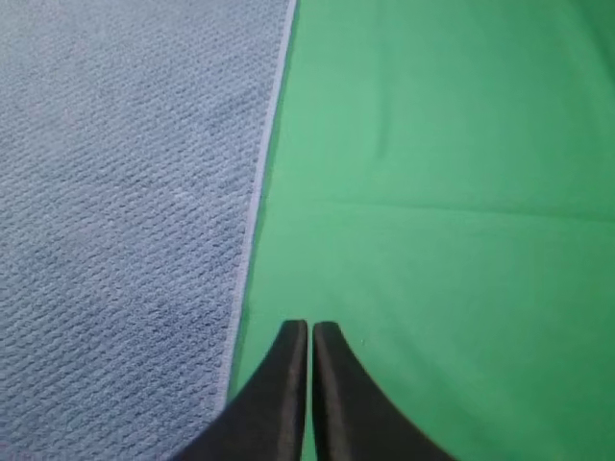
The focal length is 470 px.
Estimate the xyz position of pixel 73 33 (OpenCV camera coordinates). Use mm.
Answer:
(-236, -187, 481)

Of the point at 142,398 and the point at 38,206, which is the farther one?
the point at 38,206

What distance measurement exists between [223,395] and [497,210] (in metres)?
0.239

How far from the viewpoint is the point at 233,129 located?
0.413 metres

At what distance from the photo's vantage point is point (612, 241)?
1.125ft

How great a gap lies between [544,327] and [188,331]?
0.796 feet

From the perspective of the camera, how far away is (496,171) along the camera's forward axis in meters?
0.375

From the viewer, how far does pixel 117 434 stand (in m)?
0.311

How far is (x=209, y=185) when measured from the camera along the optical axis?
0.386 metres

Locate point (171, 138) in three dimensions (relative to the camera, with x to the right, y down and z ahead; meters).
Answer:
(-0.118, -0.069, 0.413)

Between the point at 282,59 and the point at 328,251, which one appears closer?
the point at 328,251

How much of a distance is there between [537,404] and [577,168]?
18.3cm

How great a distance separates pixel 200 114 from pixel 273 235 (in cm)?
13.9

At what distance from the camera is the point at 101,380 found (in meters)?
0.325

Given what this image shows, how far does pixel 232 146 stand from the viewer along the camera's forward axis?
0.405 meters

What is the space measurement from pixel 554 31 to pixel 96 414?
48.8cm

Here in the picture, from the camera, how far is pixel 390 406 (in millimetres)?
78

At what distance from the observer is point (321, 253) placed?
0.357 m

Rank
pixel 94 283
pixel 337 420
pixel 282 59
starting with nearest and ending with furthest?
pixel 337 420 < pixel 94 283 < pixel 282 59

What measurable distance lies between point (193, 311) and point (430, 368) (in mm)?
168

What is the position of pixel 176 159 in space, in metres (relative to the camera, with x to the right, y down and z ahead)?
(-0.111, -0.049, 0.401)

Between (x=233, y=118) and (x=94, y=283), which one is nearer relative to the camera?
(x=94, y=283)

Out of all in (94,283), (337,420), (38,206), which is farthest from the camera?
(38,206)
